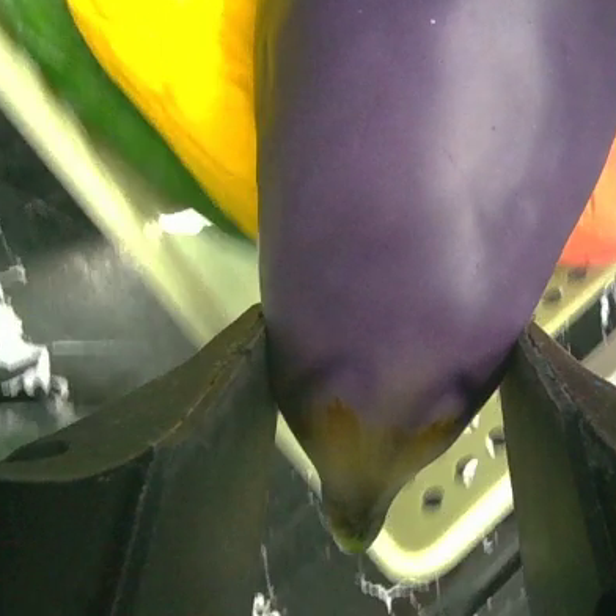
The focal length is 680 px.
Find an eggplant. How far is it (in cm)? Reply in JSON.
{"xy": [437, 128], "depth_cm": 10.5}
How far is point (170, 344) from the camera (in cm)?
23.4
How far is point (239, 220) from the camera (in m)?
0.179
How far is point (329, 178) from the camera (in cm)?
11.0
